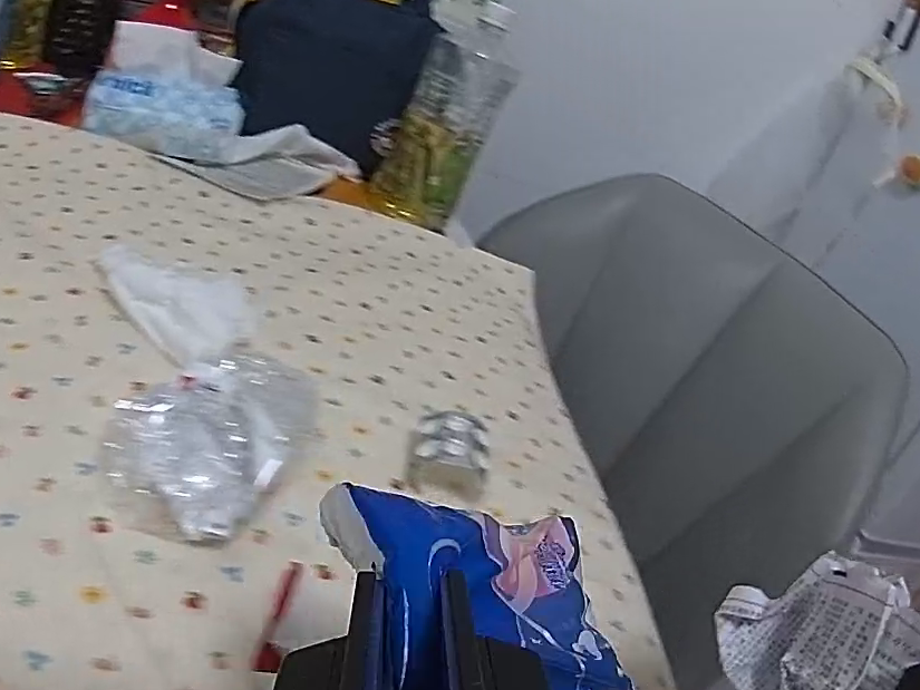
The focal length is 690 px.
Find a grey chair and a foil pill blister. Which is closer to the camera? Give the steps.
Grey chair: at (718, 398), depth ≈ 61.2 cm
Foil pill blister: at (453, 448), depth ≈ 32.6 cm
Comparison: 32.6 < 61.2
Closer to the camera: foil pill blister
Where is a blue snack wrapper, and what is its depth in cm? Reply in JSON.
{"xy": [495, 599], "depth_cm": 13.9}
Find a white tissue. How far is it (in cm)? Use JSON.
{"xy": [177, 292], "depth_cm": 33.5}
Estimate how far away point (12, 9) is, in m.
0.533
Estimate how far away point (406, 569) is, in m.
0.120
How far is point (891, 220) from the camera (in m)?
0.907
